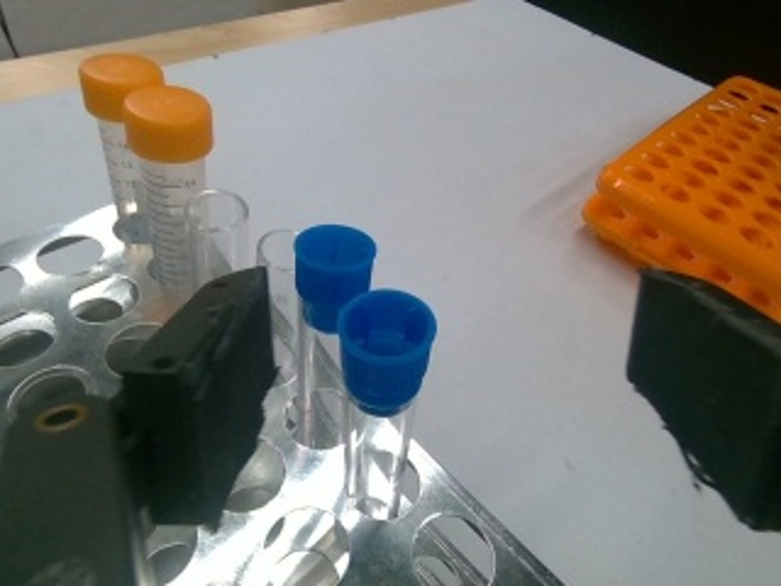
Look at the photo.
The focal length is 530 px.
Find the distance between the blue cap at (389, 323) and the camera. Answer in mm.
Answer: 77
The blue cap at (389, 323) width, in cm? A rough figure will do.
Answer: 1
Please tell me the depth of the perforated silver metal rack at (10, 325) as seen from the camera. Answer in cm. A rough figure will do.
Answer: 14
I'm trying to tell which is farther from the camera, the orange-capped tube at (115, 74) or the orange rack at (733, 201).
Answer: orange rack
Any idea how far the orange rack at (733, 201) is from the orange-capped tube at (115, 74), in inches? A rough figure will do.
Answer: 12
